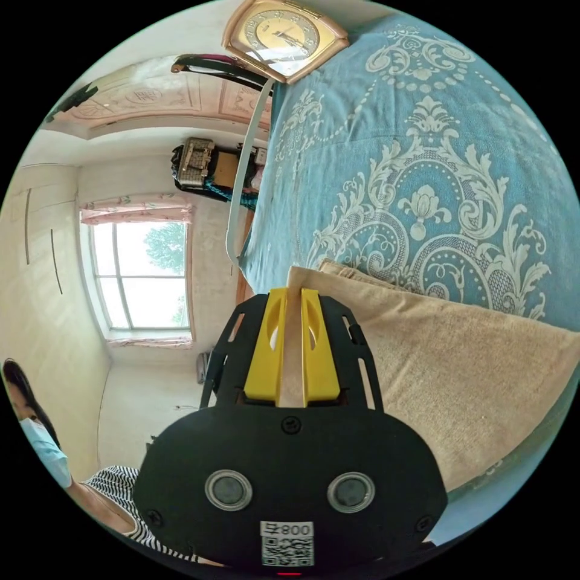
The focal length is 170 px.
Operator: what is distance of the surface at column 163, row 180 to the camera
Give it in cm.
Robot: about 188.3 cm
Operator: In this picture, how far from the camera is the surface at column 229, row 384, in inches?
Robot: about 2.4 in
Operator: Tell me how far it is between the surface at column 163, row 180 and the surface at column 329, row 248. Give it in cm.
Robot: about 321.4 cm
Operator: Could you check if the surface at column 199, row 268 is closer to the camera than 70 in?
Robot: no
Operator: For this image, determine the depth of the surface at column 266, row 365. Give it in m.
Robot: about 0.069 m
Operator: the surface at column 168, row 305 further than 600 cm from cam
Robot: no
